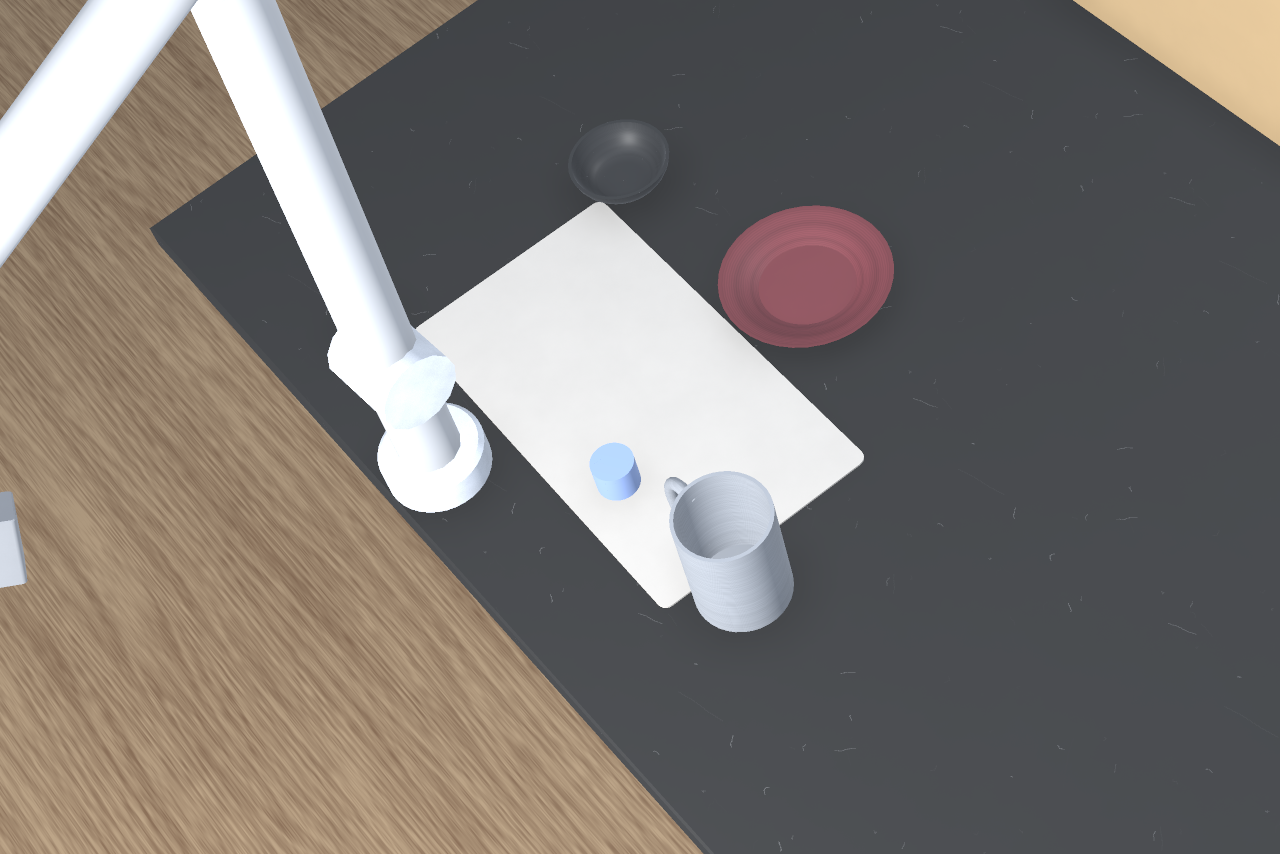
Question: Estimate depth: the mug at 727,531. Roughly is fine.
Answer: Around 6ft.

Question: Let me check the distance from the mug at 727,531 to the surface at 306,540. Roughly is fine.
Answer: Around 3ft.

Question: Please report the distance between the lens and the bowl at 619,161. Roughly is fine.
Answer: Around 7ft.

